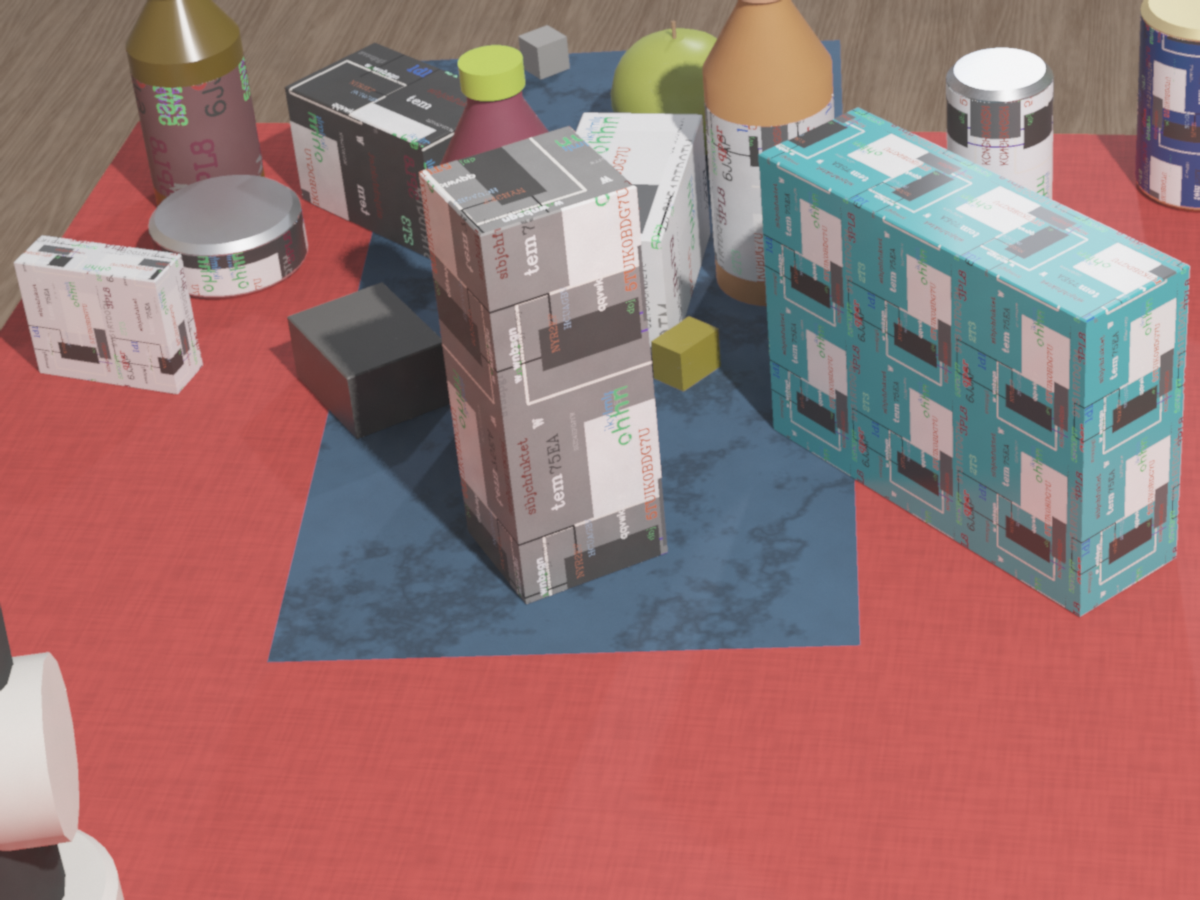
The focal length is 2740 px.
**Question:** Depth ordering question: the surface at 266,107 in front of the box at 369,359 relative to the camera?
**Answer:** nope

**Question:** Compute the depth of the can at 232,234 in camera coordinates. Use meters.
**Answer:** 1.50

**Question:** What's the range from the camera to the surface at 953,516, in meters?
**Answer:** 1.27

